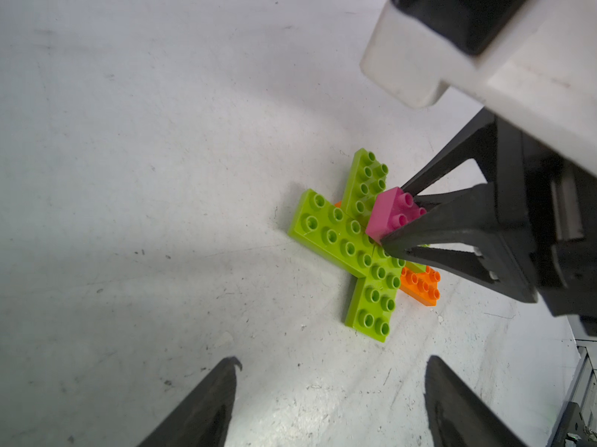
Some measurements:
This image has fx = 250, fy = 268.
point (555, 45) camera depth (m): 0.057
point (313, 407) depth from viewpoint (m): 0.147
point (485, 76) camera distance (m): 0.064
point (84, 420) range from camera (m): 0.100
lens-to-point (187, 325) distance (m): 0.124
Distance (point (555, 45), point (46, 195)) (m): 0.176
